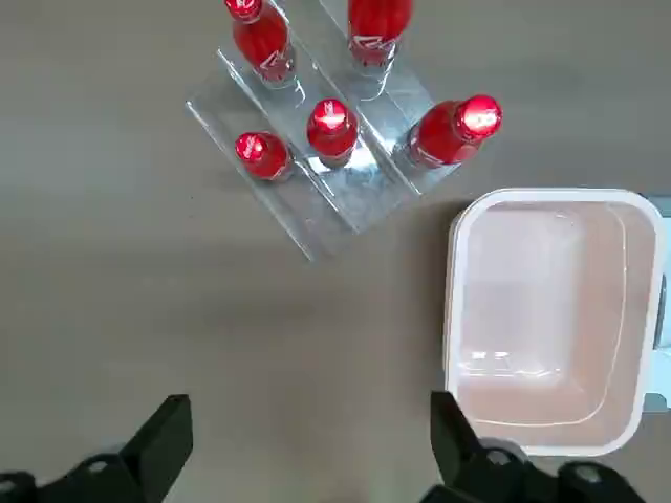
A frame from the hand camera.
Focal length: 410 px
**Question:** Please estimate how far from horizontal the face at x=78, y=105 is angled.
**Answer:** About 0°.

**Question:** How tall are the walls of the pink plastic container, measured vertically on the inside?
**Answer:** About 13.7 cm.

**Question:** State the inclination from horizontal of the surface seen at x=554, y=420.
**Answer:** About 82°.

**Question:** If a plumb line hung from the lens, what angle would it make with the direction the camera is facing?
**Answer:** About 9°.

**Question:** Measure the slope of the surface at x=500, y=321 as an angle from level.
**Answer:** About 0°.

